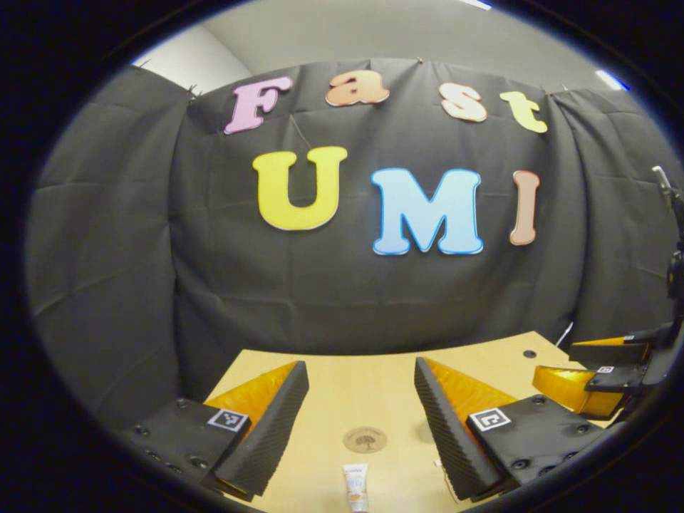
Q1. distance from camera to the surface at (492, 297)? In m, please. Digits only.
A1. 0.786

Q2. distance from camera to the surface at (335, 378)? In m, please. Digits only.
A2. 0.632

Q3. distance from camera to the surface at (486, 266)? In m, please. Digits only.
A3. 0.774

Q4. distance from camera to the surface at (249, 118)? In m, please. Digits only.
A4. 0.854

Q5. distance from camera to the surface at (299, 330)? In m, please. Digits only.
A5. 0.861

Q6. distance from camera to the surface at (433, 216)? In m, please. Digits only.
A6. 0.791

